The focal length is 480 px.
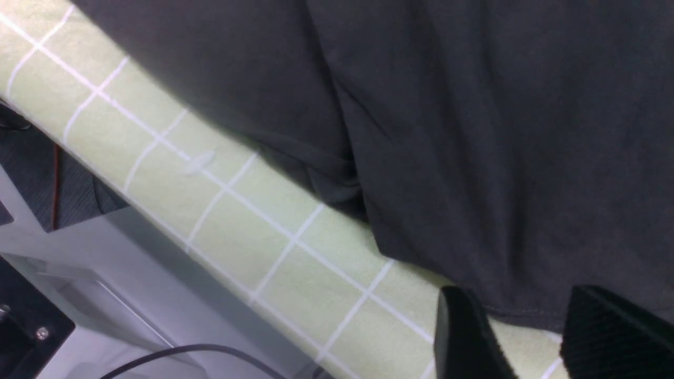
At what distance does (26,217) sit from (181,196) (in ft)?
1.097

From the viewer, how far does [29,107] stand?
0.285 meters

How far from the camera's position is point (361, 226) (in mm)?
263

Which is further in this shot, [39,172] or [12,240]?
[39,172]

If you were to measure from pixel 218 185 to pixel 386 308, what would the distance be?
4.61 inches

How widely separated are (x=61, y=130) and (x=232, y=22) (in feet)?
0.392

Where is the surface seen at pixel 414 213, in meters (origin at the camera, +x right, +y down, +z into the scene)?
(0.034, 0.008, 0.243)

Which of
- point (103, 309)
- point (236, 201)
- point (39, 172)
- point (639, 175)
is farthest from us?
point (39, 172)

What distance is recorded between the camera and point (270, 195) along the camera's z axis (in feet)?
0.885

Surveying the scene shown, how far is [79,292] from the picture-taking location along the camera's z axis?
433 millimetres

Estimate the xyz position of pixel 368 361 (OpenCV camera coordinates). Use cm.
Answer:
(1.2, 8.7, 25.4)

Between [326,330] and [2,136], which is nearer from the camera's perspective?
[326,330]

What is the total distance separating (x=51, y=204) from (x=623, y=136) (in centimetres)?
148.1

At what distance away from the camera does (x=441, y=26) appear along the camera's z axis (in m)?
0.253

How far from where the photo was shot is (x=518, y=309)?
0.774 ft

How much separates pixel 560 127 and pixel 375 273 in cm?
12.0

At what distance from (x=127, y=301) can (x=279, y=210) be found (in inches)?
11.94

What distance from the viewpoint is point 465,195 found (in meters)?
0.239

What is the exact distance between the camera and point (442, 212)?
240 millimetres

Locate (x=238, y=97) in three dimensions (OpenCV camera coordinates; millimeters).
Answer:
(-61, -57, 271)

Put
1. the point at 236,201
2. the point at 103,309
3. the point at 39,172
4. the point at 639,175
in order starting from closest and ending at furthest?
1. the point at 639,175
2. the point at 236,201
3. the point at 103,309
4. the point at 39,172

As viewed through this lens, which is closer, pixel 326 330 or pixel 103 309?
pixel 326 330

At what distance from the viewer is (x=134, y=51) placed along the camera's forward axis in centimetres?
28.1
